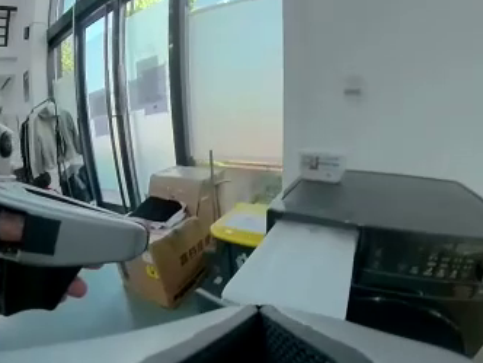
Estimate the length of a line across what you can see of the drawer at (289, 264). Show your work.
True size ≈ 17.2 cm
Opposite edges: (249, 258), (351, 275)
Apparent size = √((351 - 249)² + (275 - 258)²) = 103 px
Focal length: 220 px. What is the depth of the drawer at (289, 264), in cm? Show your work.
Distance from the camera = focal length · true size / apparent size = 220 · 17.2 / 103 = 36.7 cm
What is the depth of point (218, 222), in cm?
108.4
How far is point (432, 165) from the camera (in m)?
0.980
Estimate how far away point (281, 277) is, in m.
0.330
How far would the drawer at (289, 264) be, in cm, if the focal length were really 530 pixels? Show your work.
Distance from the camera = focal length · true size / apparent size = 530 · 17.2 / 103 = 88.5 cm
